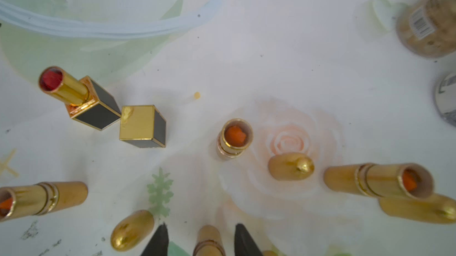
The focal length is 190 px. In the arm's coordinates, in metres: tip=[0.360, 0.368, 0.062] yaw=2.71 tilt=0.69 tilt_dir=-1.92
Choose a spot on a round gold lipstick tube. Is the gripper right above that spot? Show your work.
Round gold lipstick tube: at (208, 251)
Spot straight below the gripper: (205, 211)
Gap right in the picture ≈ 0.004 m
Gap up in the picture ≈ -0.010 m
Picture right, in the arm's axes = (cos(yaw), sin(yaw)) = (cos(2.71), sin(2.71)) = (-0.908, 0.418)
Picture up, in the arm's axes = (-sin(yaw), cos(yaw)) = (-0.418, -0.908)
Move = gap right × picture right + gap up × picture up = 0.004 × (-0.908, 0.418) + (-0.010) × (-0.418, -0.908) = (0.001, 0.011) m
New position = tip + move = (0.360, 0.368) + (0.001, 0.011) = (0.361, 0.379) m
Distance to move = √(0.001² + 0.011²) = 0.011 m
Lined up (within 0.02 m)? 0.011 < 0.02, so yes
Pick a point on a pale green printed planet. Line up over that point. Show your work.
Pale green printed planet: at (92, 11)
Spot straight below the gripper: (205, 211)
Gap right in the picture ≈ -0.117 m
Gap up in the picture ≈ 0.178 m
Picture right, in the arm's axes = (cos(yaw), sin(yaw)) = (cos(2.71), sin(2.71)) = (-0.908, 0.418)
Picture up, in the arm's axes = (-sin(yaw), cos(yaw)) = (-0.418, -0.908)
Move = gap right × picture right + gap up × picture up = -0.117 × (-0.908, 0.418) + 0.178 × (-0.418, -0.908) = (0.032, -0.211) m
New position = tip + move = (0.360, 0.368) + (0.032, -0.211) = (0.392, 0.157) m
Distance to move = √(0.032² + (-0.211)²) = 0.213 m
Lined up already (within 0.02 m)? 0.213 ≥ 0.02, so no
